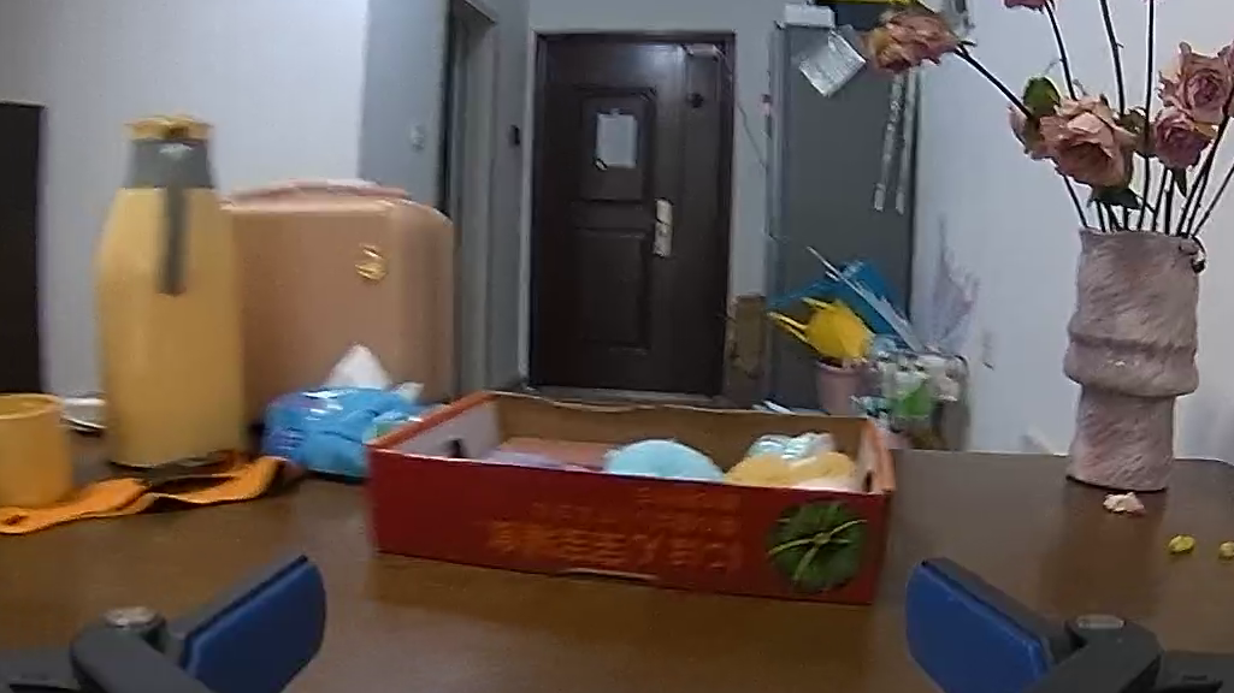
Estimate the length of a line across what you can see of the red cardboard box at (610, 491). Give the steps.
Real span: about 32.0 cm
Opposite edges: (370, 471), (889, 515)
Span in the image = sqrt((889 - 370)^2 + (515 - 471)^2) = 521 px
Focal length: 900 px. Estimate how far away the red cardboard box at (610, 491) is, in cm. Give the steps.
Distance = focal length * real span / span in the image = 900 * 32.0 / 521 = 55.3 cm
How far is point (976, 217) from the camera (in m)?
2.25
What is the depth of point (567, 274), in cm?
518.1
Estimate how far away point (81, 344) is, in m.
3.26
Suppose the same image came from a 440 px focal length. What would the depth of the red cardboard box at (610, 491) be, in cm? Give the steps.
Distance = focal length * real span / span in the image = 440 * 32.0 / 521 = 27.0 cm
